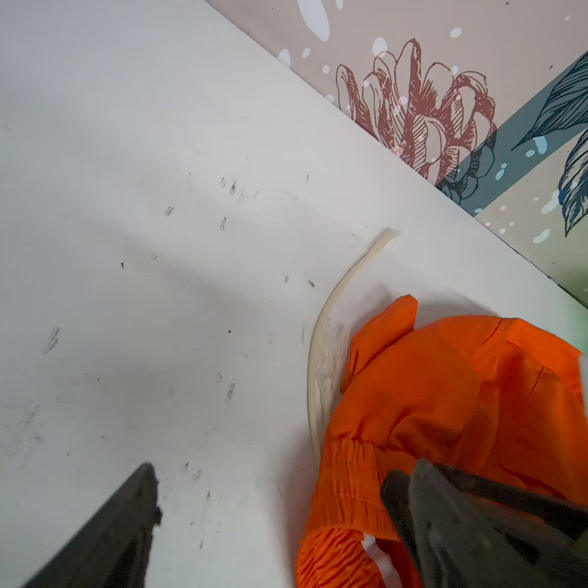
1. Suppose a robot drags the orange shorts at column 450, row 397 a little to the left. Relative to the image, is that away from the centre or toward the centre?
Toward the centre.
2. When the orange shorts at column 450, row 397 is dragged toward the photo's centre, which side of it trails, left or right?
Right.
